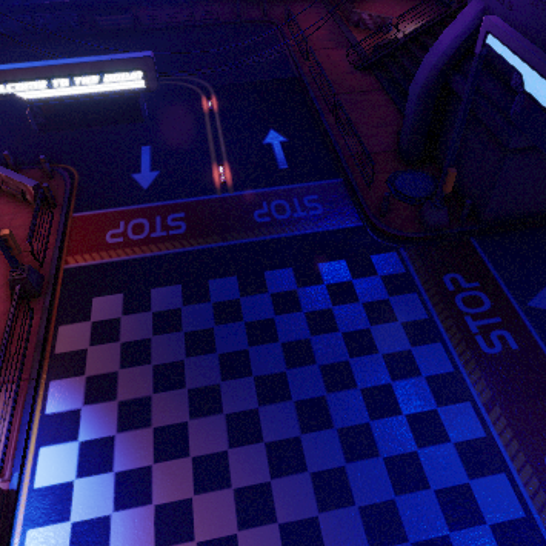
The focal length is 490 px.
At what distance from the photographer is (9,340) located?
14.6 meters

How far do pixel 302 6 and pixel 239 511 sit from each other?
29.6 m

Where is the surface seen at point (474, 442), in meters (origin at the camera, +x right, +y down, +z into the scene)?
(5.00, 4.13, 12.64)

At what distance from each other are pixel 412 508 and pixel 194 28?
2795 cm

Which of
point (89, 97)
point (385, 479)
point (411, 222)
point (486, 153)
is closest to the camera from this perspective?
point (89, 97)

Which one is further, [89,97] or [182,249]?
[182,249]

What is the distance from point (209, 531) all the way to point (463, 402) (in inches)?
277

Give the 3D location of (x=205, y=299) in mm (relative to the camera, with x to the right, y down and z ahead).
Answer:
(-2126, 745, 15659)

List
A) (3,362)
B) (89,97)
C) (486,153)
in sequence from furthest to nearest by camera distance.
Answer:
(486,153)
(3,362)
(89,97)

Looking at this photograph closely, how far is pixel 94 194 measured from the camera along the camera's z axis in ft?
62.4

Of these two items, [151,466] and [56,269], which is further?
[56,269]

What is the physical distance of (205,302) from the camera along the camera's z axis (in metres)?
15.6

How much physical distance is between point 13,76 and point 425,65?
13.2 metres

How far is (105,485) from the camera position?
1221 centimetres

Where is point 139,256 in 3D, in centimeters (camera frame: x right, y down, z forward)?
(-457, -66, 1690)

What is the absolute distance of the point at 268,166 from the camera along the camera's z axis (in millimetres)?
19951

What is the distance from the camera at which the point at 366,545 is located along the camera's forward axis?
11.3 metres

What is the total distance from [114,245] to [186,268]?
289cm

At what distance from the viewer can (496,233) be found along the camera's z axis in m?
17.3

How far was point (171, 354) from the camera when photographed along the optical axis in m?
14.4

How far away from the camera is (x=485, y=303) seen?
15.3m

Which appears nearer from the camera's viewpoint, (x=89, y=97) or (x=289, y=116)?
(x=89, y=97)

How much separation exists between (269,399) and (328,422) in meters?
1.63
